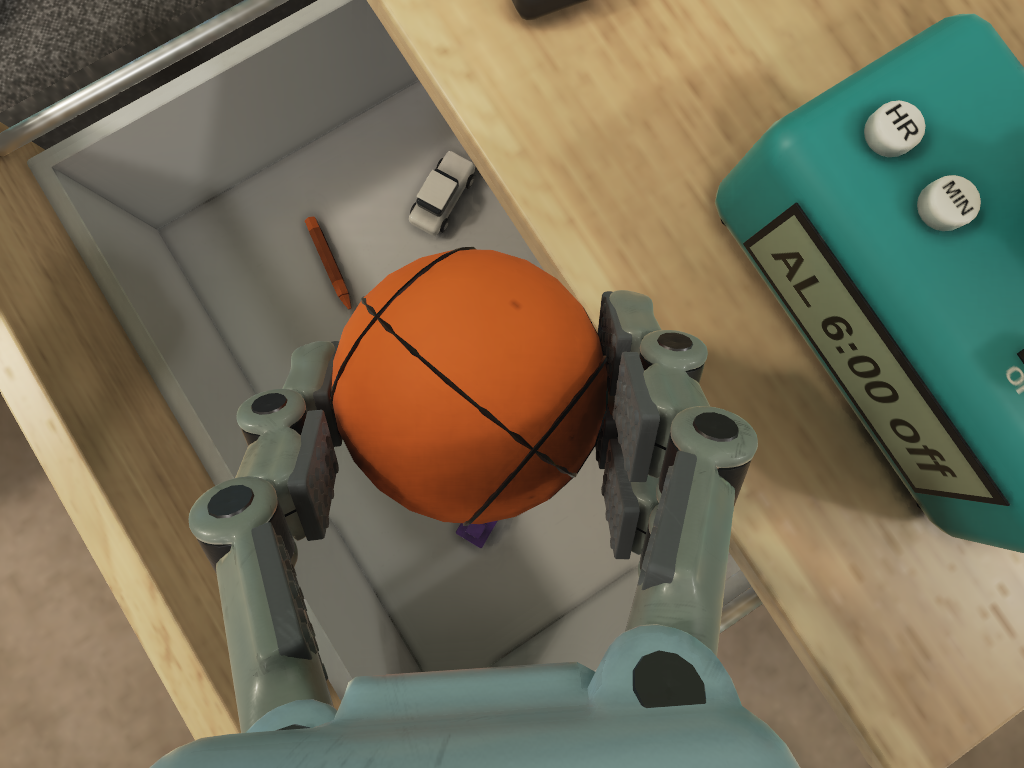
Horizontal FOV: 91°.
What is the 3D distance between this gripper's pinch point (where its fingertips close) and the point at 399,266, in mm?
307

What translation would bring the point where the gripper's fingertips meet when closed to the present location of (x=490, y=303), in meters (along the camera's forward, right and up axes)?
(-0.040, 0.007, 0.014)

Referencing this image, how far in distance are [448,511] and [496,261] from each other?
58 mm

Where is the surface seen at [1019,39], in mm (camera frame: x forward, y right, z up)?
(229, 230, 156)

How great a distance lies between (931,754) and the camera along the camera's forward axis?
199mm

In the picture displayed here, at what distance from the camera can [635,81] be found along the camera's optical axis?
0.222 m

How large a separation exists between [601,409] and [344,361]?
0.199 feet

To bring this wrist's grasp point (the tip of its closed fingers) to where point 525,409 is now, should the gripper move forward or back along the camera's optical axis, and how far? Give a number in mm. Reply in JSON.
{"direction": "back", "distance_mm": 42}

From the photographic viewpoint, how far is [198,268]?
420 millimetres

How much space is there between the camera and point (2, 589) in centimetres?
76.2

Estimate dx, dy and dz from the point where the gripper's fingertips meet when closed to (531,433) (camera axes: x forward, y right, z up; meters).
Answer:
(-0.040, 0.015, -0.013)

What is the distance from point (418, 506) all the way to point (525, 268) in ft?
0.200

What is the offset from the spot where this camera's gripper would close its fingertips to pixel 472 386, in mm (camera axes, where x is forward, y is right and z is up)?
(-45, 3, -3)

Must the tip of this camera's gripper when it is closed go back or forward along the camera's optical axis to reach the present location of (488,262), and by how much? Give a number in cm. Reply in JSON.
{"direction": "back", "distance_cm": 3.1}

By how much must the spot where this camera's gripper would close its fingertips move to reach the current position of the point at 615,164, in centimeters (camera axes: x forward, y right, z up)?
(7.3, 5.6, 9.2)

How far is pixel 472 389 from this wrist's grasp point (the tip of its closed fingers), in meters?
0.045

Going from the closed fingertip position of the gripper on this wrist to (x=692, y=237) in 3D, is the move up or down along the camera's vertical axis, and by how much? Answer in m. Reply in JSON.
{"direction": "up", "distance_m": 0.060}

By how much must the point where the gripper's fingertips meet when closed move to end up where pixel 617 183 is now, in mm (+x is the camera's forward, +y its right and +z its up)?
(72, 57, 84)

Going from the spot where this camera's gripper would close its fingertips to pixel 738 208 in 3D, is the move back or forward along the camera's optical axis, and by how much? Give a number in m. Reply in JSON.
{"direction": "forward", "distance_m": 0.047}

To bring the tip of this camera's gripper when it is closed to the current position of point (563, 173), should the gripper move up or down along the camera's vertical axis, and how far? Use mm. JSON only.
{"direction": "up", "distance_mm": 88}
